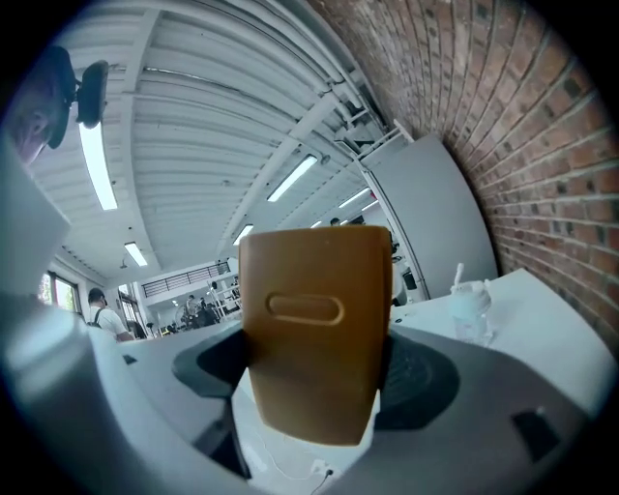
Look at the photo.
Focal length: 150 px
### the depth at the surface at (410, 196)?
800 millimeters

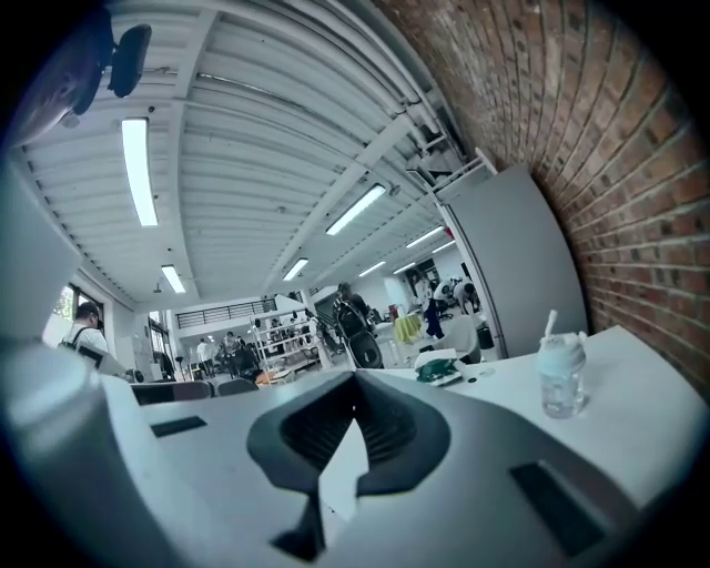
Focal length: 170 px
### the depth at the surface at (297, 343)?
4749 millimeters

